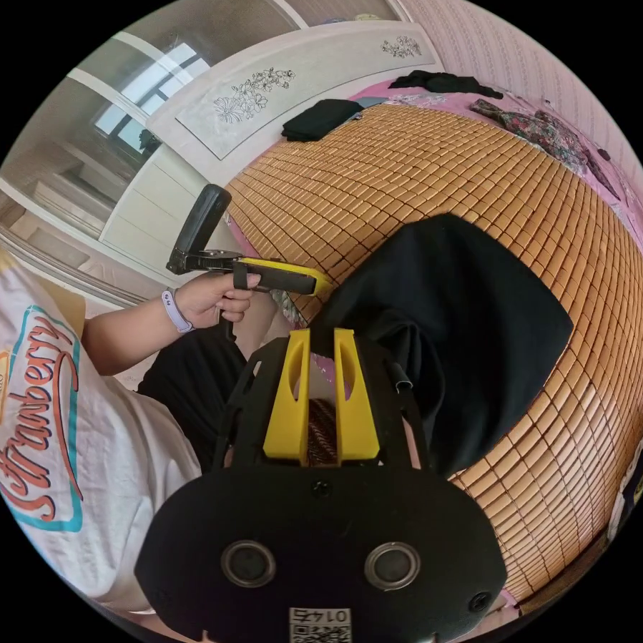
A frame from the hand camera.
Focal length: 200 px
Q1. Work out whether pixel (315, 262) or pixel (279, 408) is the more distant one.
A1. pixel (315, 262)

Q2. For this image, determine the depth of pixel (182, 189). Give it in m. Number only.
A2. 0.767

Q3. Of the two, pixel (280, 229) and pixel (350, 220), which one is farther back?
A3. pixel (280, 229)

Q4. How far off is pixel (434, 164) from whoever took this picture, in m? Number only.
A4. 0.321

